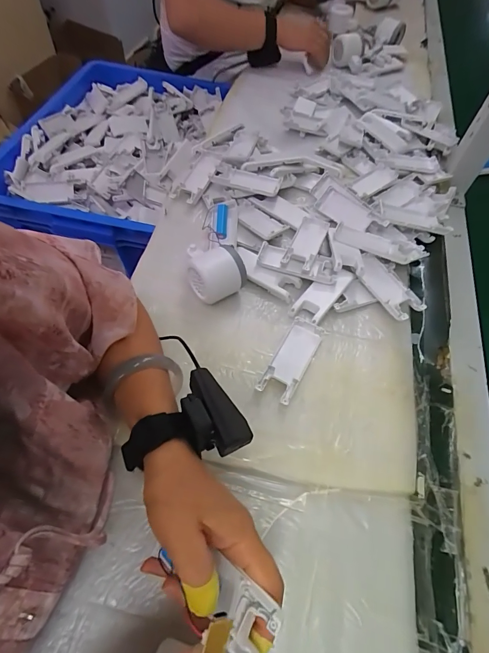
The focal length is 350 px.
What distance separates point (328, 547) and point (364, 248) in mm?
347

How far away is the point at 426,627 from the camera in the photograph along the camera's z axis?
0.951 feet

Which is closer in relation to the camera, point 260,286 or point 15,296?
point 15,296

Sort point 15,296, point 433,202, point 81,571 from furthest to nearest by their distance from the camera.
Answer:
1. point 433,202
2. point 81,571
3. point 15,296

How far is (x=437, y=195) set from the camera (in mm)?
553

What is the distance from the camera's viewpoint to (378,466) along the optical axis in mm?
346

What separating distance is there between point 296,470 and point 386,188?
461 mm

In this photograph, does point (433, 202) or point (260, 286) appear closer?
point (260, 286)

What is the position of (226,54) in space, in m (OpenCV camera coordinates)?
(-0.040, -0.623, 0.808)

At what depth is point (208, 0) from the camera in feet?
2.310

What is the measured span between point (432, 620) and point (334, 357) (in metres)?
0.242

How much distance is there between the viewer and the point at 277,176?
527mm

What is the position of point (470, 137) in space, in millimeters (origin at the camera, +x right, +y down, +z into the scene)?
(354, -296, 552)

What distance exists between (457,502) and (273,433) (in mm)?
188

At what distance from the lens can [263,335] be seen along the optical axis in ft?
1.361

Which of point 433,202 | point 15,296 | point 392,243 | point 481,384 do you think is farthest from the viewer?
point 433,202

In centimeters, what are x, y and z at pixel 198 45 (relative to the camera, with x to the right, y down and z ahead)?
(-10.7, -64.5, 81.0)

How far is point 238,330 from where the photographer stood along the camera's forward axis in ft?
1.372

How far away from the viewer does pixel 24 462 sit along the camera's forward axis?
23.5 cm

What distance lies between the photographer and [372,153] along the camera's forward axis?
60.4cm

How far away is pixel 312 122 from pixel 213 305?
434 mm

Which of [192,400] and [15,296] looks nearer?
[15,296]

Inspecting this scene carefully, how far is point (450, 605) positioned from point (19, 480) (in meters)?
0.358
